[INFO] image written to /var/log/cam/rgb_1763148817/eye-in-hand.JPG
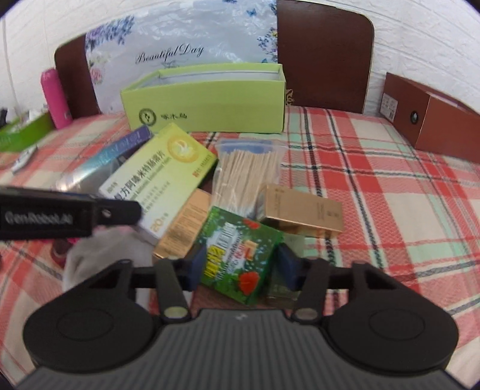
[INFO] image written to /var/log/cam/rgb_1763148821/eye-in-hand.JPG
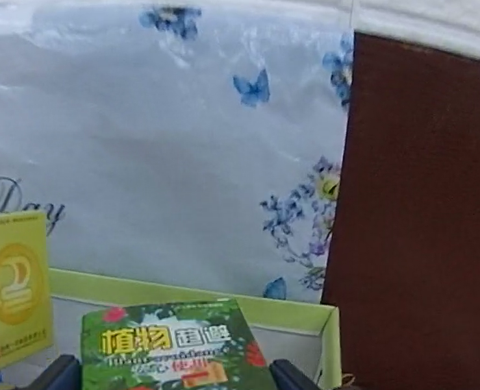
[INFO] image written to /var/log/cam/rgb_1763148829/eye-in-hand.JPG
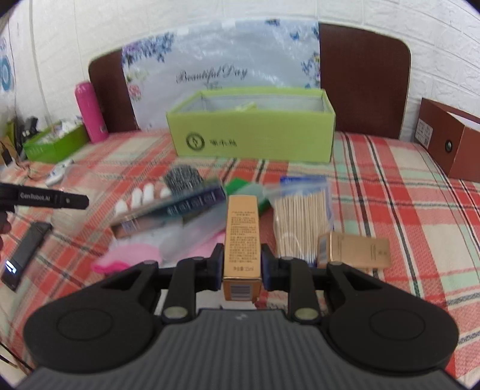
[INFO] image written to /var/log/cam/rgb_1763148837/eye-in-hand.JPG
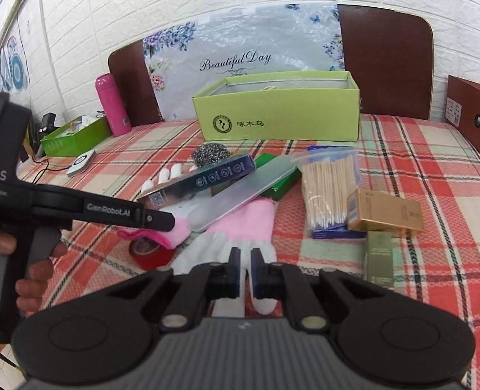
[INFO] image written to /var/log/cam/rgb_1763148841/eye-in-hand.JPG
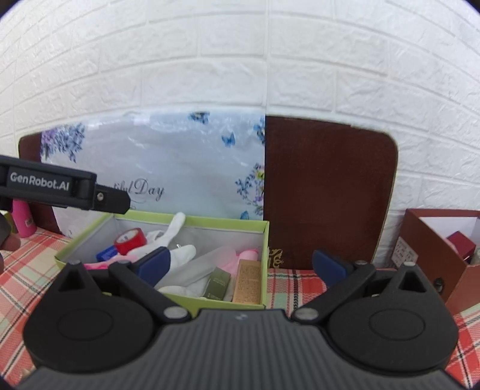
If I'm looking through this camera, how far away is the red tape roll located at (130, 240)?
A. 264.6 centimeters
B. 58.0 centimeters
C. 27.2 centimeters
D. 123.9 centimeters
C
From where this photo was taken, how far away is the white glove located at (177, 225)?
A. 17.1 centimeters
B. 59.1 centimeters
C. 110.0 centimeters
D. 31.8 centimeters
D
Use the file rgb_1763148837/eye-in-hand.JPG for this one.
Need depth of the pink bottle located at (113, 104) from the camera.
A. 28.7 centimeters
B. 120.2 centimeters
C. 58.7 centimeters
C
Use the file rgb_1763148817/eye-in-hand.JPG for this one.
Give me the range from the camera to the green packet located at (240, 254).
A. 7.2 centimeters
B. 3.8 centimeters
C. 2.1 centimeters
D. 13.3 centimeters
D
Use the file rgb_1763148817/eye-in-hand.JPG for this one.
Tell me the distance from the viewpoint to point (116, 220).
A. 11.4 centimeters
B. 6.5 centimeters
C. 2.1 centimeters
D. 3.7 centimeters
A
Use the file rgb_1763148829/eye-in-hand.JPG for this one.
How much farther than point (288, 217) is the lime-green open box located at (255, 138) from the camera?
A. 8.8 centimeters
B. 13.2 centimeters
B
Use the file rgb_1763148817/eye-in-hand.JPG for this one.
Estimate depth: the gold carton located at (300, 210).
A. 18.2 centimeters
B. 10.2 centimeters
A
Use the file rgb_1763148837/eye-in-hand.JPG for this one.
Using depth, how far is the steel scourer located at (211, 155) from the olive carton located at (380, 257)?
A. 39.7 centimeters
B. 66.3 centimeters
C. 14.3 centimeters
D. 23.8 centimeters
D
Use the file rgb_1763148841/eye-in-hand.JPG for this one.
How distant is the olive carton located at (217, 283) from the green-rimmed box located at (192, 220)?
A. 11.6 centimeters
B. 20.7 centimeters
A
